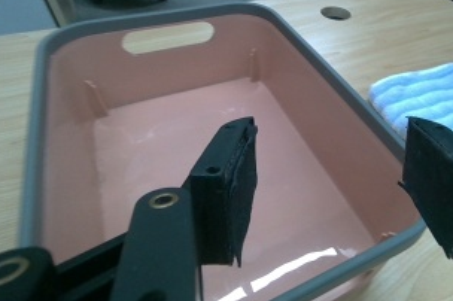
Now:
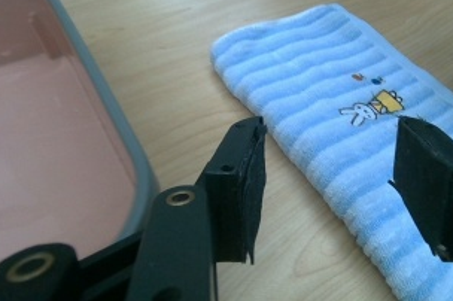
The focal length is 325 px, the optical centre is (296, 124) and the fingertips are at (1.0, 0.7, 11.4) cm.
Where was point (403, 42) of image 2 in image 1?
out of view
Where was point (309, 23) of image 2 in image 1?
[442, 76]
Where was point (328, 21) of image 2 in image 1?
out of view
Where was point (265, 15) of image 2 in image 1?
[399, 65]
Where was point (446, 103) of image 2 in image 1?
out of view
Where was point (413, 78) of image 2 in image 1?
out of view
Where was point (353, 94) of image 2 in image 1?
out of view
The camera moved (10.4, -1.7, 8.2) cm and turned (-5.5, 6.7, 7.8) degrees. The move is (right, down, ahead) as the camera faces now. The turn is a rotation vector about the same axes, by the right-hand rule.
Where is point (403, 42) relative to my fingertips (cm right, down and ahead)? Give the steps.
Match in image 1: out of view, so can't triangulate
Depth by eye ≈ 33.0 cm
Right of the camera = (x − centre x) × depth ÷ focal length = (403 − 296) × 33.0 ÷ 325 = 10.9 cm
Down from the camera = (y − centre y) × depth ÷ focal length = (42 − 124) × 33.0 ÷ 325 = -8.3 cm
From the fingertips = (right, down, depth) − fingertips = (10.9, -8.3, 33.0) − (1.0, 0.7, 11.4) = (9.9, -9.0, 21.6) cm
Would closing now pinch that exact spot? no
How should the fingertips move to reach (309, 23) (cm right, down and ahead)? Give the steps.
Match in image 1: (442, 76)
Lens distortion: small
Corrected for the turn = (442, 76) rotated by (5.5, -6.7, -7.8) degrees = (391, 30)
Parallax in x = 391 − 309 = 82 px
Pixels from centre = 391 − 296 = 95 px
Depth = (focal length × move right − pixels from centre × move ahead) ÷ parallax = (325 × 10.4 − 95 × 8.2) ÷ 82 = (3380 − 779) ÷ 82 = 2601 ÷ 82 = 31.7 cm
Right of the camera = (x − centre x) × depth ÷ focal length = (309 − 296) × 31.7 ÷ 325 = 1.3 cm
Down from the camera = (y − centre y) × depth ÷ focal length = (23 − 124) × 31.7 ÷ 325 = -9.9 cm
From the fingertips = (right, down, depth) − fingertips = (1.3, -9.9, 31.7) − (1.0, 0.7, 11.4) = (0.3, -10.6, 20.3) cm
Would closing now pinch that exact spot? no
